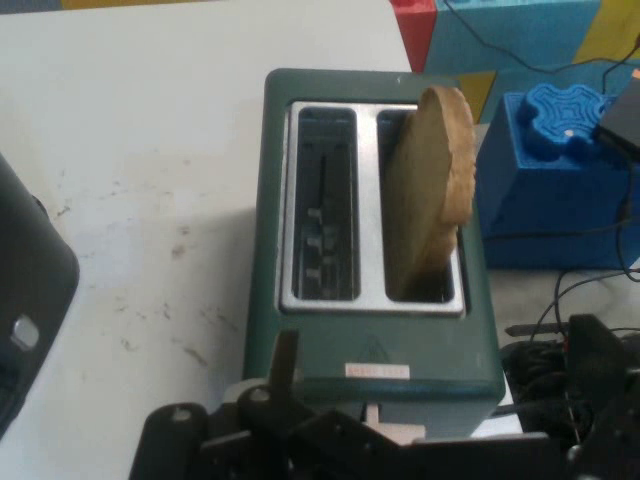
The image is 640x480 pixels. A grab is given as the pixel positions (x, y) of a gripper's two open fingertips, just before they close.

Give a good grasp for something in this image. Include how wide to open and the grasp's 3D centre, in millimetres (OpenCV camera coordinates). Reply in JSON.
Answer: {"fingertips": [[404, 164], [479, 167]], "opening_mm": 41, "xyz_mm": [65, -39, 324]}

